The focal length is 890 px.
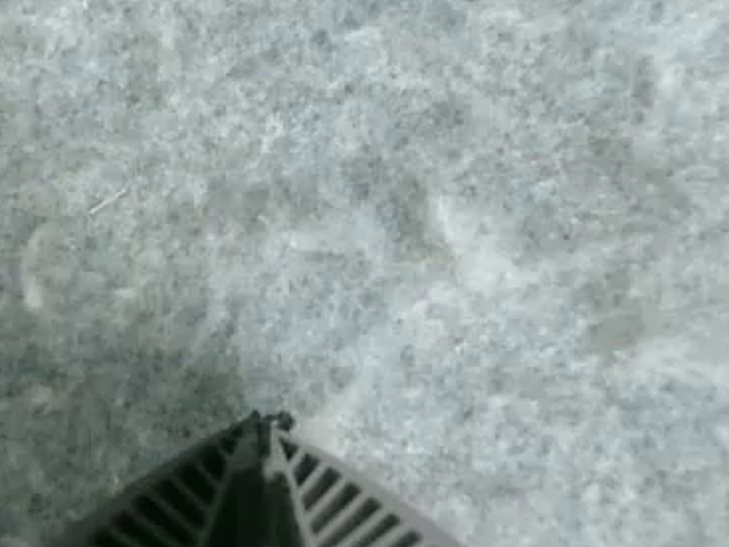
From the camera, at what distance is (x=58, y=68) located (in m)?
0.14

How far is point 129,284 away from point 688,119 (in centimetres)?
8.9

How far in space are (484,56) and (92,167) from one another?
0.211 ft

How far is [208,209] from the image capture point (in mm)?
141

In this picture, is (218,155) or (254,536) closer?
(254,536)

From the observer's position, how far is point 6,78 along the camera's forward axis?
0.476 ft

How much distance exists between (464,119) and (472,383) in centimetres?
4.1

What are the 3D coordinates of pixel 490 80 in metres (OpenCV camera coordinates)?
(0.019, -0.030, 0.141)

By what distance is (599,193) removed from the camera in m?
0.14

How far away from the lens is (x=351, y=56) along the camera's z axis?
142 millimetres

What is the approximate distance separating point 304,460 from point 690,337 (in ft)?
0.20

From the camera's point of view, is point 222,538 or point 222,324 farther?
point 222,324

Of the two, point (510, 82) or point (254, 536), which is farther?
point (510, 82)

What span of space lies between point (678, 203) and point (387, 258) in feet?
0.14

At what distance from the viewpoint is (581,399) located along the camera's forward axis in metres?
0.13

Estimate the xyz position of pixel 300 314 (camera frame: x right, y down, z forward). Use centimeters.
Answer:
(-1.0, 0.6, 13.8)

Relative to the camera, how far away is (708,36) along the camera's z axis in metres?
0.14

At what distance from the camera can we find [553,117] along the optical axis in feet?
0.46

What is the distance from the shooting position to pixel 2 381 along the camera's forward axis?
138 mm

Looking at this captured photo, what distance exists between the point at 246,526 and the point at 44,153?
0.07 metres

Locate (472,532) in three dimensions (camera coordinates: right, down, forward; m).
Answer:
(0.016, 0.038, 0.132)
